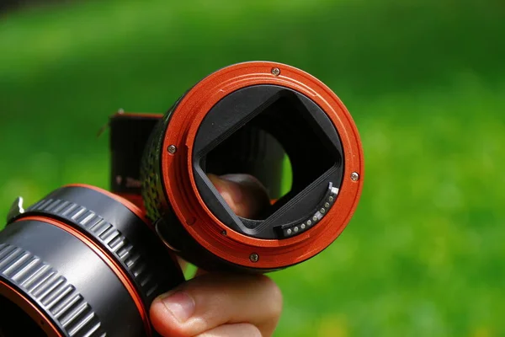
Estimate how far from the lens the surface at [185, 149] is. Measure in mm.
301 millimeters
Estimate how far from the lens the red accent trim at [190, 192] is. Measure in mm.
302 millimeters
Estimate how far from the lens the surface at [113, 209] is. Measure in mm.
328 millimeters
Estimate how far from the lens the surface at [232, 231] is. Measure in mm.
302 millimeters
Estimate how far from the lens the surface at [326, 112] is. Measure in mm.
308 millimeters
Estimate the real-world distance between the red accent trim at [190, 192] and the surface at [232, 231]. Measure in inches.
0.7 inches
